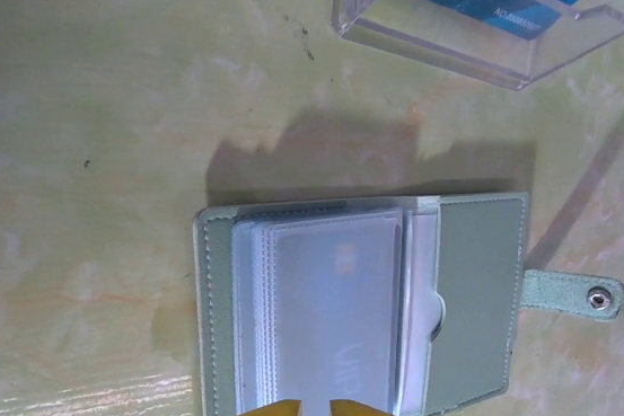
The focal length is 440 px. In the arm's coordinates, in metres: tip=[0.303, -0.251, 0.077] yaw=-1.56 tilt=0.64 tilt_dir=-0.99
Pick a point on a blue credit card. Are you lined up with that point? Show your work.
Blue credit card: pixel (499, 7)
Spot straight below the gripper: (225, 321)
Gap right in the picture ~ 0.111 m
Gap up in the picture ~ 0.111 m
Picture right, in the arm's axes = (cos(yaw), sin(yaw)) = (cos(-1.56), sin(-1.56)) = (0.011, -1.000)
Picture up, in the arm's axes = (-sin(yaw), cos(yaw)) = (1.000, 0.011)
Move = gap right * picture right + gap up * picture up = 0.111 * (0.011, -1.000) + 0.111 * (1.000, 0.011) = (0.112, -0.110) m
New position = tip + move = (0.303, -0.251) + (0.112, -0.110) = (0.415, -0.361) m
Length of the move = sqrt(0.112**2 + (-0.110)**2) = 0.157 m
Lined up (within 0.02 m)? 0.157 >= 0.02, so no
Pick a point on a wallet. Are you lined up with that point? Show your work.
Wallet: pixel (381, 303)
Spot straight below the gripper: (225, 321)
Gap right in the picture ~ 0.061 m
Gap up in the picture ~ -0.003 m
Picture right, in the arm's axes = (cos(yaw), sin(yaw)) = (cos(-1.56), sin(-1.56)) = (0.011, -1.000)
Picture up, in the arm's axes = (-sin(yaw), cos(yaw)) = (1.000, 0.011)
Move = gap right * picture right + gap up * picture up = 0.061 * (0.011, -1.000) + (-0.003) * (1.000, 0.011) = (-0.002, -0.061) m
New position = tip + move = (0.303, -0.251) + (-0.002, -0.061) = (0.301, -0.312) m
Length of the move = sqrt((-0.002)**2 + (-0.061)**2) = 0.061 m
Lined up (within 0.02 m)? 0.061 >= 0.02, so no
